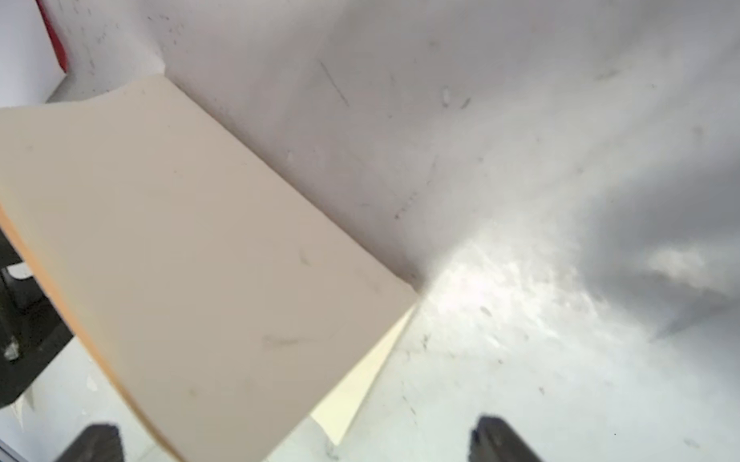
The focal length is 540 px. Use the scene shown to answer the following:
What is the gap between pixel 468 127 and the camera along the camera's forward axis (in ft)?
0.386

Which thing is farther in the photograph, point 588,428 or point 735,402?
point 588,428

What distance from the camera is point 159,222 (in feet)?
0.415

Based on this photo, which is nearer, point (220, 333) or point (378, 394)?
point (220, 333)

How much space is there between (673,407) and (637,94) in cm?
5.8

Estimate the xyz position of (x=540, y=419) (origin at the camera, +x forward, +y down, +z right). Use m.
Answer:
(0.140, 0.039, 0.038)

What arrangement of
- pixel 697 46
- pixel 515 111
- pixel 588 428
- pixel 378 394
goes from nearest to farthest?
1. pixel 697 46
2. pixel 515 111
3. pixel 588 428
4. pixel 378 394

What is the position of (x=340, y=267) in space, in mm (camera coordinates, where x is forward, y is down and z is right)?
(141, 8, -9)

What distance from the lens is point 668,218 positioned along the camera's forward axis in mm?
105

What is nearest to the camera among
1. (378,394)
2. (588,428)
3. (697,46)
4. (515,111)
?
(697,46)

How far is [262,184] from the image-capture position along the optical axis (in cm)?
15.1

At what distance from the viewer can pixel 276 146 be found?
0.504 feet

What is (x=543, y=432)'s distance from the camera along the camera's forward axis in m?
0.141

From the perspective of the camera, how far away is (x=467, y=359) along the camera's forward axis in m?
0.146

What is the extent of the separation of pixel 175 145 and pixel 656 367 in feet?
0.404

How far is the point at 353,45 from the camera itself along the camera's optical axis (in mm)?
125

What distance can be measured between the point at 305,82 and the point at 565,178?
0.066 meters

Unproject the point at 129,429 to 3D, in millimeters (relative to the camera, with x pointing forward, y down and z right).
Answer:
(320, 108, -144)

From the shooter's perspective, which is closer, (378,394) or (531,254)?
(531,254)

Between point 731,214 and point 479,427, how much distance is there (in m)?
0.053

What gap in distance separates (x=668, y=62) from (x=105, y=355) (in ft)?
0.359

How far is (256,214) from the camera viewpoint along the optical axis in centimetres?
14.2
